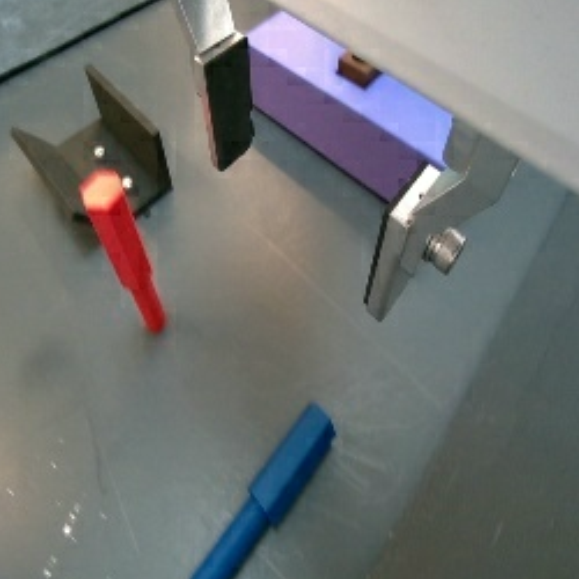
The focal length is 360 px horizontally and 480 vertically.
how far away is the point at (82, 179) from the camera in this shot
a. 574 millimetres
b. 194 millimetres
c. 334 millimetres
c. 334 millimetres
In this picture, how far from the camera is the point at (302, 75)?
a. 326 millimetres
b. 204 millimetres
a. 326 millimetres
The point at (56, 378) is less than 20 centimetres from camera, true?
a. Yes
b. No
b. No
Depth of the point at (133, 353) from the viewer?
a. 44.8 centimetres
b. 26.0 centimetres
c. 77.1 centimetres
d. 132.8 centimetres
b. 26.0 centimetres
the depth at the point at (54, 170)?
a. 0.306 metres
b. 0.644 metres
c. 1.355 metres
a. 0.306 metres
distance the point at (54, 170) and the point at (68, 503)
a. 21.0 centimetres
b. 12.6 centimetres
a. 21.0 centimetres
